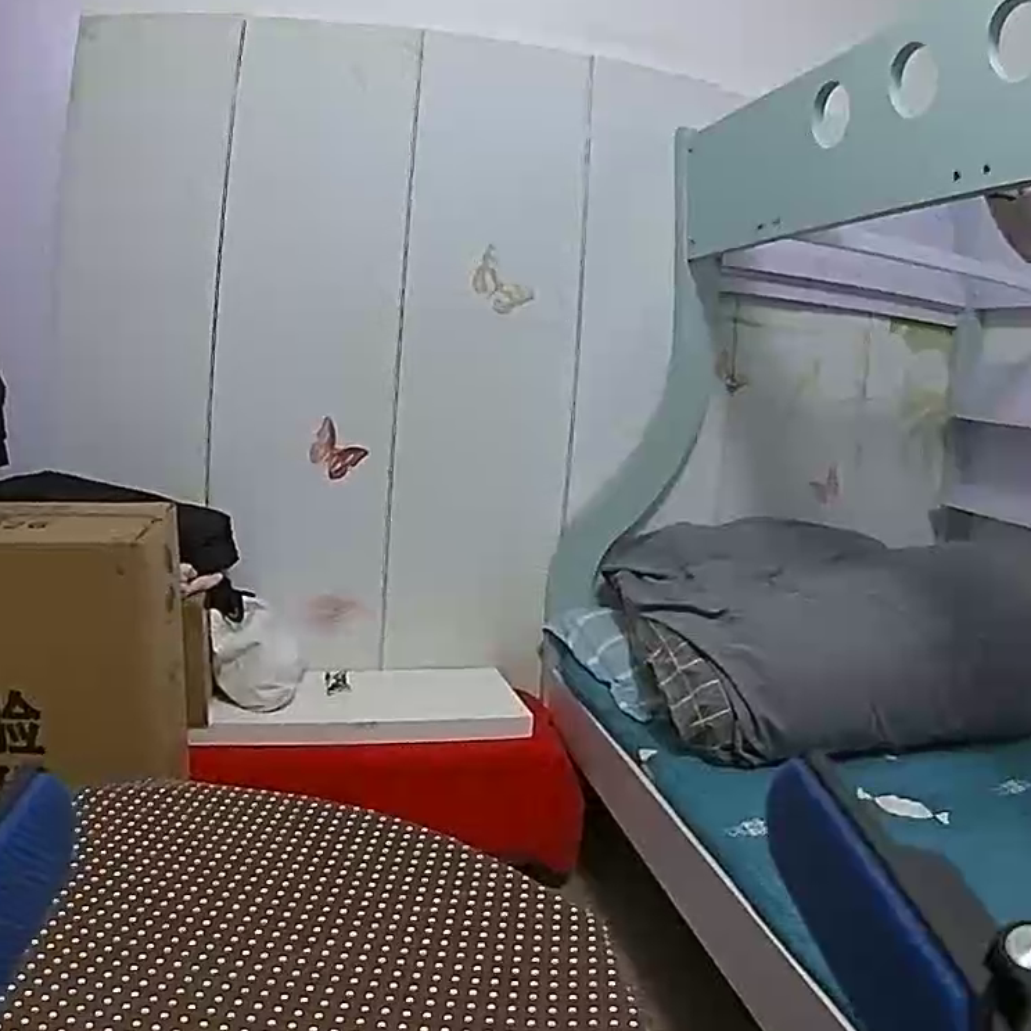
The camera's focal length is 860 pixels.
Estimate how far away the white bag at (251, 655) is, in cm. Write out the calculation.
Physical span ≈ 19.9 cm
Edge pixels: (232, 622), (281, 707)
Span in pixels = √((281 − 232)² + (707 − 622)²) = 98 px
Depth = focal length × physical span ÷ span in pixels = 860 × 19.9 ÷ 98 = 174.6 cm
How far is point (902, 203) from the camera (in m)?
1.05
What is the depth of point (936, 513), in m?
2.07
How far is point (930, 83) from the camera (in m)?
1.02
